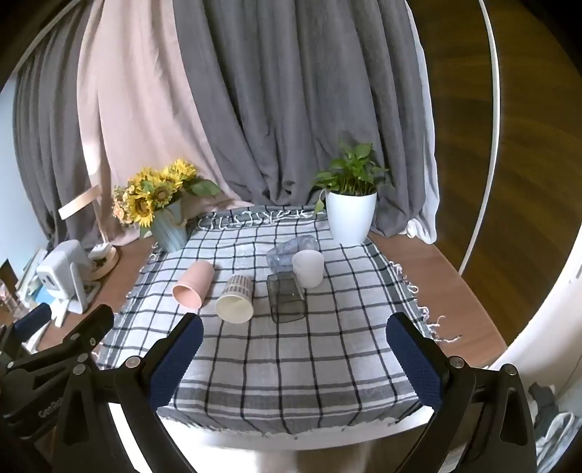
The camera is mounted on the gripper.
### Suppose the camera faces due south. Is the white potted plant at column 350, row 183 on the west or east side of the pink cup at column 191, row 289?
West

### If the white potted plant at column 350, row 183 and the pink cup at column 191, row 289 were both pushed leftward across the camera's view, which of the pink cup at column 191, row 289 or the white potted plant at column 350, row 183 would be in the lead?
The pink cup

